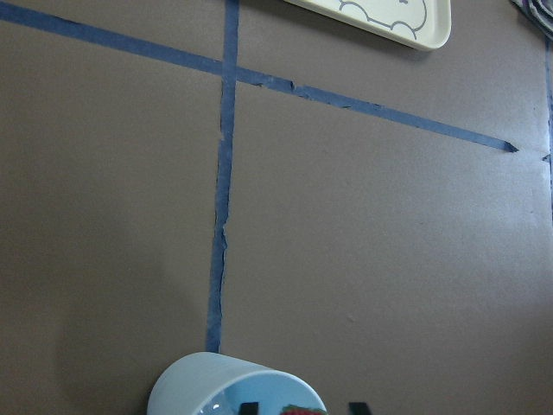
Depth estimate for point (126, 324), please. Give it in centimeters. I'd estimate 22.0cm.
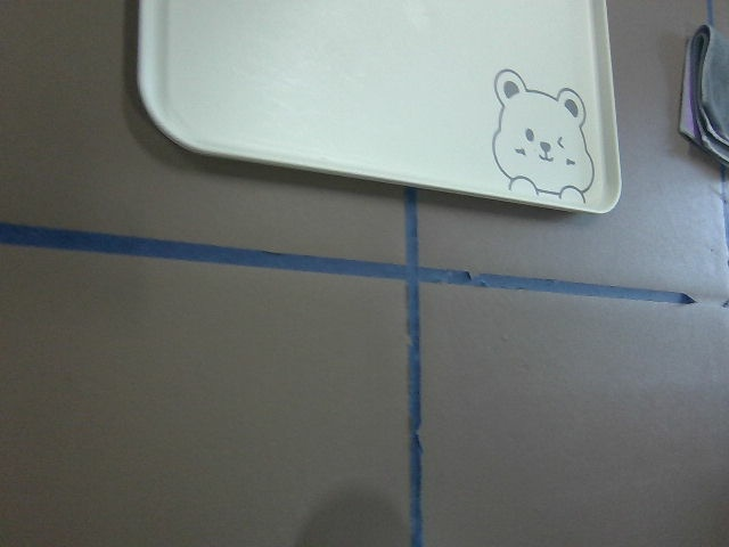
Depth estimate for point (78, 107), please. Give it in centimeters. I'd estimate 27.2cm.
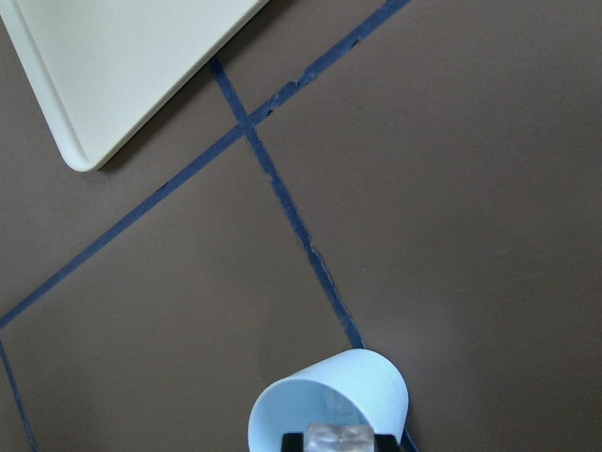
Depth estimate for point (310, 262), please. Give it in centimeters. I'd estimate 30.5cm.
